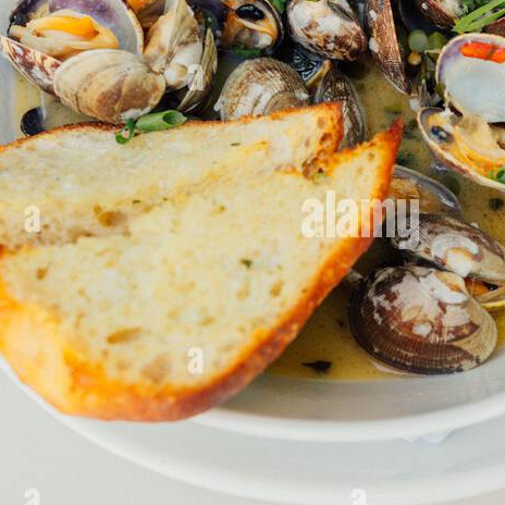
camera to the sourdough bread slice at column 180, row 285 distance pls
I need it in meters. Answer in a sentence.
The distance from the camera to the sourdough bread slice at column 180, row 285 comes out to 0.449 m.

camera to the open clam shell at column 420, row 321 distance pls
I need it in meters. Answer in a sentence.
The distance from the camera to the open clam shell at column 420, row 321 comes out to 0.448 m.

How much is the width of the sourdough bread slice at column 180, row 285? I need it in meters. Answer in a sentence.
Side to side, the width of the sourdough bread slice at column 180, row 285 is about 0.071 m.

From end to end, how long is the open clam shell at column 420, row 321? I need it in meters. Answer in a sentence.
Taking its longest dimension, the open clam shell at column 420, row 321 measures about 0.041 m.

